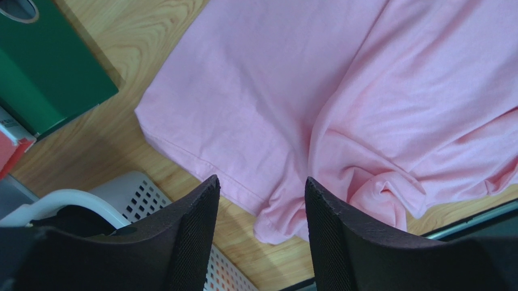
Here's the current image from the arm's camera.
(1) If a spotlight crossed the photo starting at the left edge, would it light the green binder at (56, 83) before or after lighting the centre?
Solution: before
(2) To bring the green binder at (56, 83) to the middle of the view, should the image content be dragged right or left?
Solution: right
